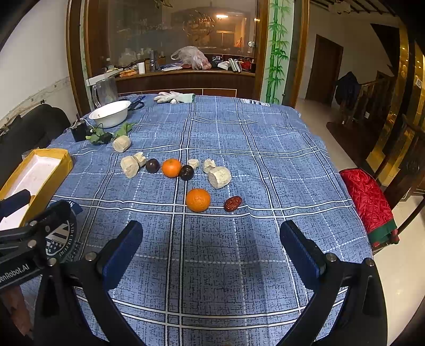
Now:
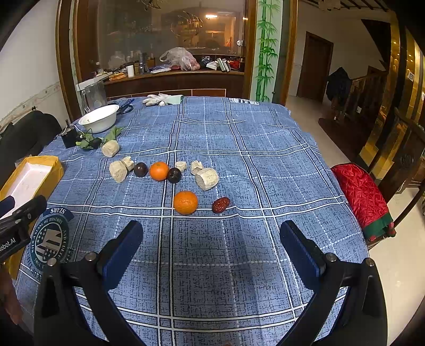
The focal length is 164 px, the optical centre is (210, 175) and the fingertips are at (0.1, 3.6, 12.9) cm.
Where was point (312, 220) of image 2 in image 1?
[321, 222]
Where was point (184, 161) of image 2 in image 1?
[196, 159]
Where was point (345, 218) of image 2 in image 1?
[352, 221]
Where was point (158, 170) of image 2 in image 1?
[171, 166]
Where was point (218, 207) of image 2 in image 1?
[230, 205]
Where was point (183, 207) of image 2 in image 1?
[196, 205]
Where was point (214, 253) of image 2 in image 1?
[225, 251]
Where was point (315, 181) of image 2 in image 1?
[324, 184]
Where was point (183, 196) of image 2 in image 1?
[196, 194]
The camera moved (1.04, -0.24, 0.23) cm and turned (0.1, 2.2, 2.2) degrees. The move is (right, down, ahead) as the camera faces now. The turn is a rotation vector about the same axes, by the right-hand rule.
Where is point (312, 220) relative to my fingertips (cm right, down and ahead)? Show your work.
Match in image 1: (321, 222)
Lens distortion: too large to triangulate
Estimated depth ≈ 21.4 cm
Right of the camera ≈ 16.1 cm
Down from the camera ≈ 7.0 cm
From the fingertips = (right, down, depth) - fingertips = (16.1, 7.0, 21.4) - (0.1, 3.6, 12.9) = (16.0, 3.4, 8.5) cm
If I closed now, would that point be between the fingertips? no
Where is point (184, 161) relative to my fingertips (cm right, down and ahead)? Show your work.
Match in image 1: (196, 159)
Lens distortion: small
Without the rotation = (196, 159) rotated by (-0.1, -2.2, -2.2) degrees = (189, 160)
Disparity in x = 189 - 184 = 5 px, too small to triangulate
Estimated depth ≈ 30.4 cm
Right of the camera = (x - centre x) × depth / focal length = (184 - 210) × 30.4 / 164 = -4.8 cm
Down from the camera = (y - centre y) × depth / focal length = (161 - 175) × 30.4 / 164 = -2.6 cm
From the fingertips = (right, down, depth) - fingertips = (-4.8, -2.6, 30.4) - (0.1, 3.6, 12.9) = (-4.9, -6.2, 17.5) cm
If I closed now, would that point be between the fingertips? no
